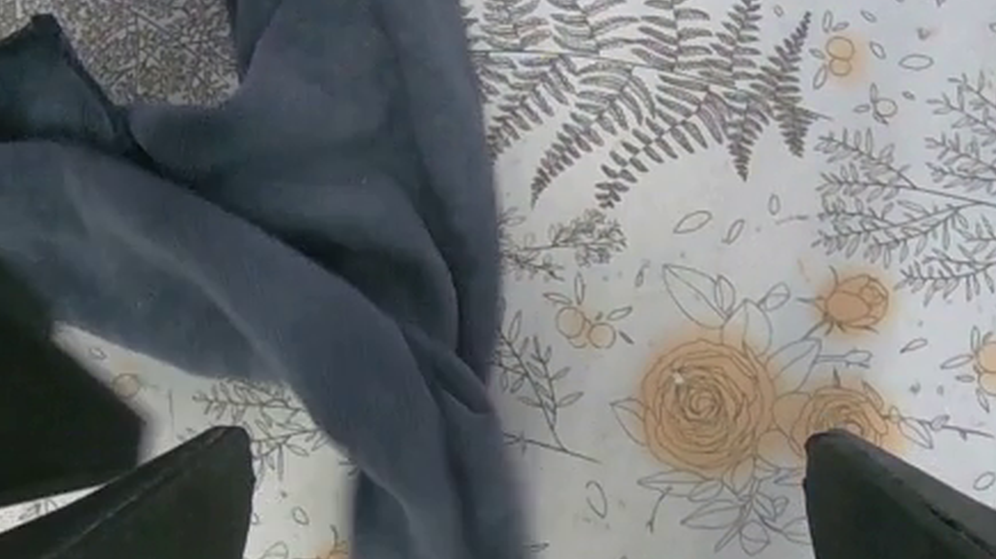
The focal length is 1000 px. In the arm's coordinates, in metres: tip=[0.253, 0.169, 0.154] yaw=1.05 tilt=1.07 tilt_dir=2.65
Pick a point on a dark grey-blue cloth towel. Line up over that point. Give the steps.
Dark grey-blue cloth towel: at (255, 234)
Going straight down, the gripper lands at: (553, 486)
Offset right in the image ≈ -0.078 m
Offset up in the image ≈ 0.064 m
Image right, in the arm's axes = (cos(yaw), sin(yaw)) = (cos(1.05), sin(1.05)) = (0.498, 0.867)
Image up, in the arm's axes = (-sin(yaw), cos(yaw)) = (-0.867, 0.498)
Move = offset right × image right + offset up × image up = -0.078 × (0.498, 0.867) + 0.064 × (-0.867, 0.498) = (-0.094, -0.036) m
Goal = tip + move = (0.253, 0.169) + (-0.094, -0.036) = (0.159, 0.133) m
Distance to move = √((-0.094)² + (-0.036)²) = 0.101 m
Lined up before the move (within 0.02 m)? 0.101 ≥ 0.02, so no
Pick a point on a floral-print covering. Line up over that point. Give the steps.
Floral-print covering: at (983, 63)
Going straight down, the gripper lands at: (553, 486)
Offset right in the image ≈ 0.138 m
Offset up in the image ≈ 0.135 m
Image right, in the arm's axes = (cos(yaw), sin(yaw)) = (cos(1.05), sin(1.05)) = (0.498, 0.867)
Image up, in the arm's axes = (-sin(yaw), cos(yaw)) = (-0.867, 0.498)
Move = offset right × image right + offset up × image up = 0.138 × (0.498, 0.867) + 0.135 × (-0.867, 0.498) = (-0.048, 0.187) m
Goal = tip + move = (0.253, 0.169) + (-0.048, 0.187) = (0.205, 0.356) m
Distance to move = √((-0.048)² + 0.187²) = 0.193 m
Lined up before the move (within 0.02 m)? 0.193 ≥ 0.02, so no
